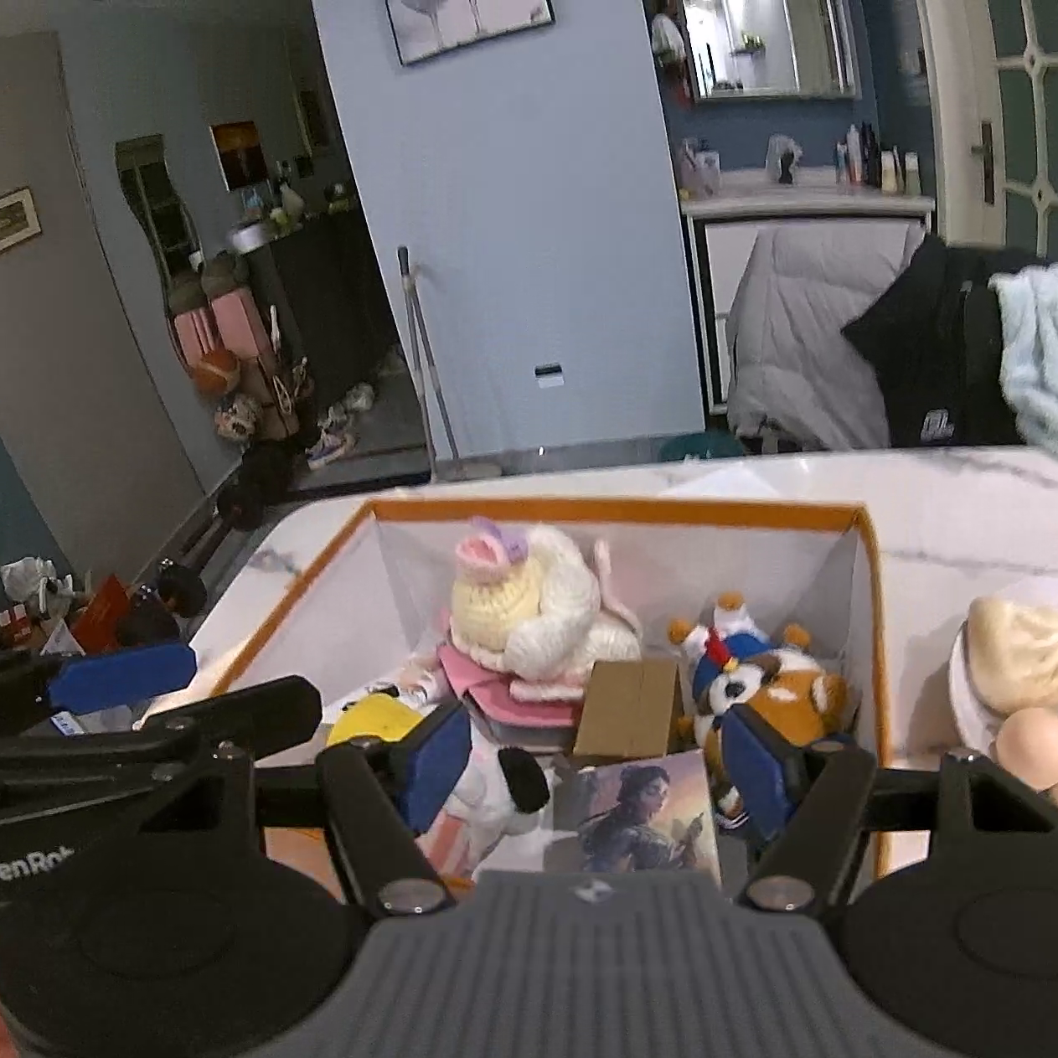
1. Camera's view: is rightward or leftward the way to push the red-panda plush so it ends up touching the yellow-hatted toy?
Leftward.
2. Which direction, left or right as seen in the image, should the yellow-hatted toy be nudged to get it farther from the picture card at (635,813)?
Left.
3. Where would you grab the egg at (1034,749), its right or left side, to pull it in toward the middle of the image?
Left.
4. If motion from the egg at (1034,749)'s position to the red-panda plush's position continued one more equal step, would it end up to the right or left of the red-panda plush?
Left.
